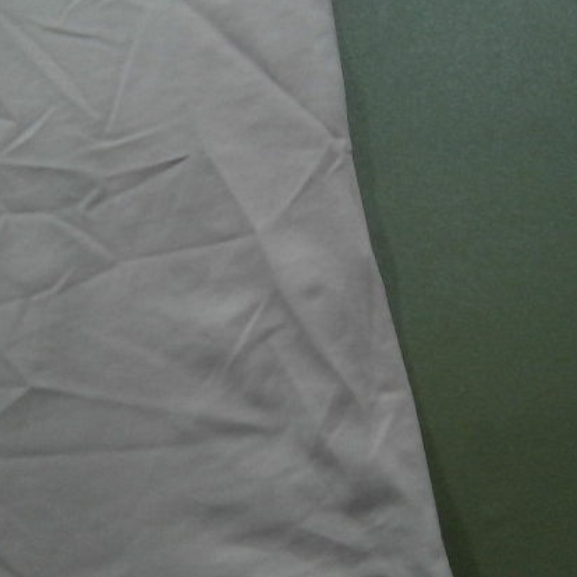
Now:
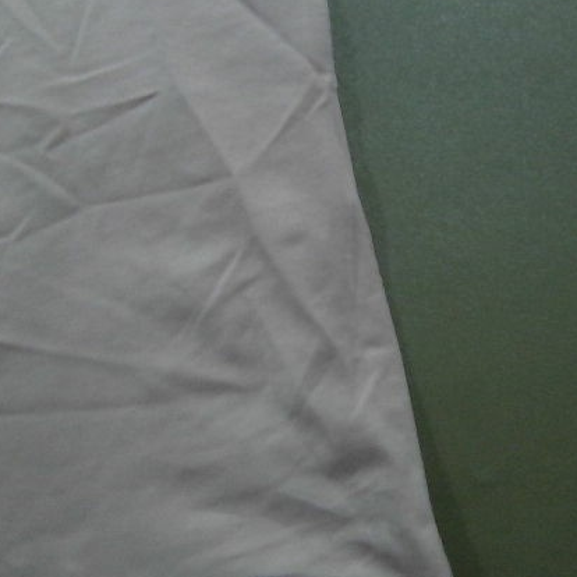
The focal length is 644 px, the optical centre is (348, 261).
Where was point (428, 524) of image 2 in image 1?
[440, 558]
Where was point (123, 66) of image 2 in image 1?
[155, 131]
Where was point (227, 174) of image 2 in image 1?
[251, 231]
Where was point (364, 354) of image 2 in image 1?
[379, 399]
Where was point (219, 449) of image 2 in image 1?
[245, 488]
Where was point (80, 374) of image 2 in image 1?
[116, 417]
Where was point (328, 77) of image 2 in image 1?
[343, 141]
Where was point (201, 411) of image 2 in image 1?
[228, 452]
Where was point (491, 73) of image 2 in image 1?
[494, 134]
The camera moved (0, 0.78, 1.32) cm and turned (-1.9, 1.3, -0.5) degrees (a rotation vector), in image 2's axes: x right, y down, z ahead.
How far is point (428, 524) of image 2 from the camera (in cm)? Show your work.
In image 1: (440, 558)
Lens distortion: small
With the camera's turn undone = (440, 558) rotated by (1.9, -1.3, 0.5) degrees = (421, 532)
Parallax in y = 532 − 524 = 8 px, too small to triangulate
Estimated depth ≈ 15.3 cm
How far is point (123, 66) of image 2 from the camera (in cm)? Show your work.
In image 1: (155, 131)
Lens distortion: small
With the camera's turn undone = (155, 131) rotated by (1.9, -1.3, 0.5) degrees = (139, 106)
Parallax in y = 106 − 66 = 40 px
Pixels from centre = 106 − 261 = -155 px
Depth = (focal length × move down − pixels from centre × move ahead) ÷ parallax = (644 × 0.78 − (-155) × 1.32) ÷ 40 = (502.32 − (-204.6)) ÷ 40 = 706.92 ÷ 40 = 17.7 cm
